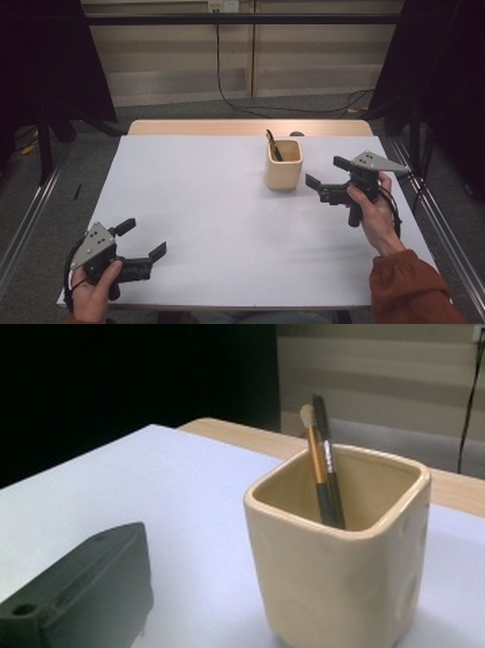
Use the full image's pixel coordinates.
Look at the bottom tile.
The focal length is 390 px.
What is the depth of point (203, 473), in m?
0.47
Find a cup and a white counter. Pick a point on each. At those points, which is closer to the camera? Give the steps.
Cup: pixel (338, 566), depth ≈ 17.8 cm
White counter: pixel (52, 519), depth ≈ 41.5 cm
Compare the depths: 17.8 < 41.5
Answer: cup
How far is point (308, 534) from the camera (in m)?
0.18
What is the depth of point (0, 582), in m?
0.34
